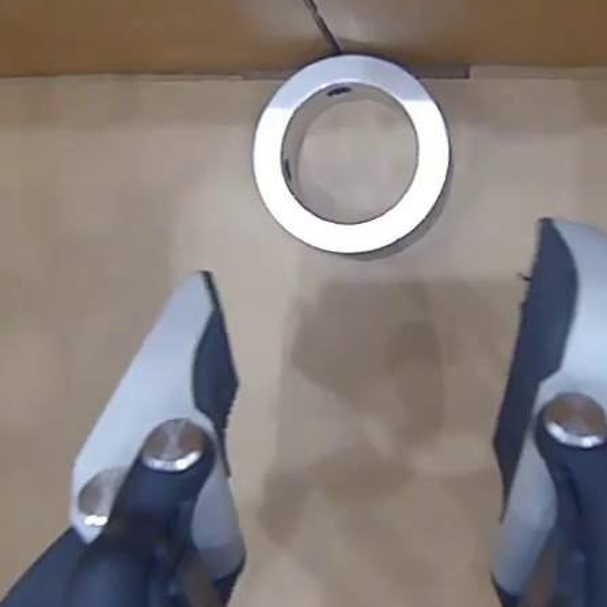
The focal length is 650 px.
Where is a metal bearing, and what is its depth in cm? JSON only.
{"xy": [332, 79], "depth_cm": 16.2}
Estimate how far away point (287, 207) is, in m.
0.164
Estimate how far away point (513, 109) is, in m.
0.165
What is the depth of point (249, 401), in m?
0.178
